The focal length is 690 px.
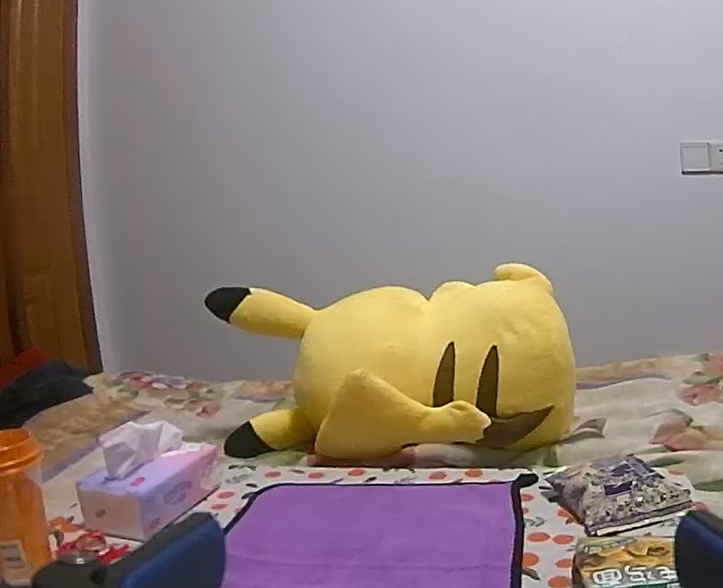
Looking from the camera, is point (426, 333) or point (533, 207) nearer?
point (426, 333)

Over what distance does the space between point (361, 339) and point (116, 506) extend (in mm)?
396

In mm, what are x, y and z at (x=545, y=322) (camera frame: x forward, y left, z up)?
(864, -238, -36)

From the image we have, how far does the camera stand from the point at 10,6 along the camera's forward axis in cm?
115.6

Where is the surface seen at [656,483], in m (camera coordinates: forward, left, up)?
(0.621, -0.293, -0.188)

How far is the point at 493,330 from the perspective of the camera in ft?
2.863

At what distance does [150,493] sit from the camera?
66.2 cm

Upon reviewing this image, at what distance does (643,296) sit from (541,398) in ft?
3.792

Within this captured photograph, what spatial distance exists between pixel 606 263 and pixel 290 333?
1199mm

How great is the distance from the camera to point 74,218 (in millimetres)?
2194

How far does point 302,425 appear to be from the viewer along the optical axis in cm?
101.0

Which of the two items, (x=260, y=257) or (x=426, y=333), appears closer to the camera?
(x=426, y=333)

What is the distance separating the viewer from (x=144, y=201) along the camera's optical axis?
2.229 meters

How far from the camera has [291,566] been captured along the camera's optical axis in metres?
0.575

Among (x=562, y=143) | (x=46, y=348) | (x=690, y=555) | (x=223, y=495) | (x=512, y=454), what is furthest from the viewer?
(x=46, y=348)

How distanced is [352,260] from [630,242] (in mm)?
819

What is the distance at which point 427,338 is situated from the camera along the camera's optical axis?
0.911m

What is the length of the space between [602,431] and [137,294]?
1.780 meters

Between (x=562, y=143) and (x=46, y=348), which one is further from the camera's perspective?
(x=46, y=348)

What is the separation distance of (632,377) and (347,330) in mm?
520

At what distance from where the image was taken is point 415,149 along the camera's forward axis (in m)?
1.973

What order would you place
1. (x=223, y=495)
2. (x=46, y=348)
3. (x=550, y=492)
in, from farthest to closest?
(x=46, y=348), (x=223, y=495), (x=550, y=492)

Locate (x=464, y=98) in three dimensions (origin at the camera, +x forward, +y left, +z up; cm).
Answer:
(192.0, -28.7, 57.2)
